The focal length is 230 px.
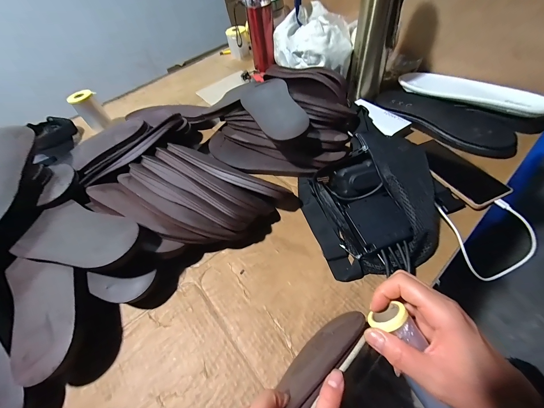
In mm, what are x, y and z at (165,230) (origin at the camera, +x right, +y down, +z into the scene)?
(-163, 41, 352)

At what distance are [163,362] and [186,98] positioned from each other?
724mm

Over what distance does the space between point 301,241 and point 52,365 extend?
1.113 feet

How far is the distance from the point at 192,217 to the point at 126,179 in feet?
0.567

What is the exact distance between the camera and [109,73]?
1.549 metres

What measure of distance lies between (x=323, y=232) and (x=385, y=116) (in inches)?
13.06

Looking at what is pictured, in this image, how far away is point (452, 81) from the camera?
0.541 meters

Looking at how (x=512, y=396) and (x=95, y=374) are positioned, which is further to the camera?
(x=95, y=374)

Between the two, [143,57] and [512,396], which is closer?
[512,396]

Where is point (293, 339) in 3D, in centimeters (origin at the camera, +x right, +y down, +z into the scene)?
(2.8, 17.8, 30.1)

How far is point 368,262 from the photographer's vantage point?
337mm

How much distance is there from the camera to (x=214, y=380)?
11.02 inches

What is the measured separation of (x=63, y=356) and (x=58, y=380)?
64 mm

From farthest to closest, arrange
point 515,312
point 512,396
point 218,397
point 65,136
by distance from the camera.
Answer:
1. point 515,312
2. point 65,136
3. point 218,397
4. point 512,396

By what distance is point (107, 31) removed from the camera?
1439 mm

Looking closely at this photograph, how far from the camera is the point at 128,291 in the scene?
0.320m

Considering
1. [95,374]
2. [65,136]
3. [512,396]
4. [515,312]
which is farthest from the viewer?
[515,312]

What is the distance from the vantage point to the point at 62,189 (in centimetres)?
39.1

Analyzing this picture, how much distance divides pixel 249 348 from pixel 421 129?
1.789ft

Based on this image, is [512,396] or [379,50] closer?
[512,396]

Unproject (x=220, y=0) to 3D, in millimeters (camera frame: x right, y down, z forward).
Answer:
(-364, -1438, 1626)

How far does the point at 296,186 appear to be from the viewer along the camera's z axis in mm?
455

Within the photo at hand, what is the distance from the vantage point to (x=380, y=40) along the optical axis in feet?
1.630
